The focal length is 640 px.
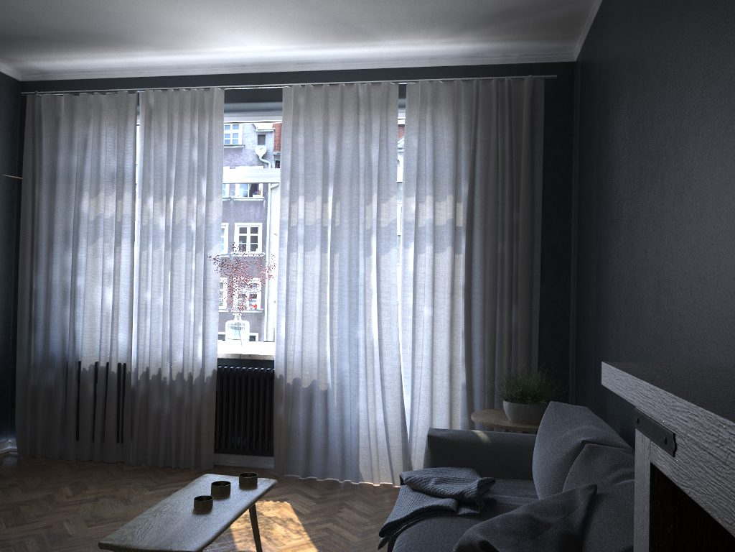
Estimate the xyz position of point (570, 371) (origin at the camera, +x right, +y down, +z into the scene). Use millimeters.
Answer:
(1397, 588, 4370)

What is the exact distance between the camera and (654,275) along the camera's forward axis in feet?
7.96

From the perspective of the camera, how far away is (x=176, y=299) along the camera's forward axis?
4.64 m

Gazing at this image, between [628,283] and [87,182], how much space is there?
12.9 ft

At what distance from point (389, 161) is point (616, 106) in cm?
169

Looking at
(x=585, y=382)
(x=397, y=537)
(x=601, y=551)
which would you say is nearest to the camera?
(x=601, y=551)

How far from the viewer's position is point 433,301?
434 cm

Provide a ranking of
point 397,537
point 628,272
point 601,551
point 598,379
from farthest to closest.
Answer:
point 598,379 > point 628,272 > point 397,537 > point 601,551

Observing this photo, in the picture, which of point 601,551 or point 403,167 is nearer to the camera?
point 601,551

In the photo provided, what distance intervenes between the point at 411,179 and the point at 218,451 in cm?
247

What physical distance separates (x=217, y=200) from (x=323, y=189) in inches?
31.6

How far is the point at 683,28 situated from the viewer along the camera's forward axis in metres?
2.14

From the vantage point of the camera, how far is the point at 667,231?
7.47ft

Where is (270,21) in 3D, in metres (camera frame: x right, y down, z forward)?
(-0.61, -1.67, 4.02)

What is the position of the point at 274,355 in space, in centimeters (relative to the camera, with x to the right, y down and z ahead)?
(-68, 51, 467)

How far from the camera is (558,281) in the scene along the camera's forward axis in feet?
14.5

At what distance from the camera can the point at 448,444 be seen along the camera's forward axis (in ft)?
10.4

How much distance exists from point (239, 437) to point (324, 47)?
2838mm

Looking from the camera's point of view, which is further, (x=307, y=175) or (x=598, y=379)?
(x=307, y=175)

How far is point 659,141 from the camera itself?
7.86 feet

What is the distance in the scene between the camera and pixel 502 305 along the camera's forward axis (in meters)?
4.29

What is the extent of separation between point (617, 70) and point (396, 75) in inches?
74.0
